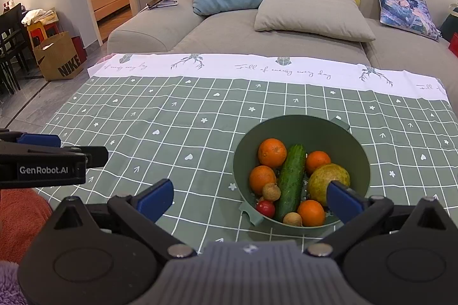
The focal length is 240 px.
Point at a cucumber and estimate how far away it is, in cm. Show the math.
Pixel: (291, 181)
Opposite edges: (277, 181), (303, 185)
Apparent size = √((303 - 277)² + (185 - 181)²) = 26 px
Actual size ≈ 3.8 cm
Distance = focal length × actual size / apparent size = 240 × 3.8 / 26 = 35.1 cm
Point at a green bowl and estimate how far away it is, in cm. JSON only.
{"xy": [318, 127], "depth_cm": 37.7}
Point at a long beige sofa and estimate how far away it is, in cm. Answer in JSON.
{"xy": [286, 38], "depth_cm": 78.5}
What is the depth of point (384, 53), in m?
0.743
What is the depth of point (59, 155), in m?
0.106
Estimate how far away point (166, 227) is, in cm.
31.9
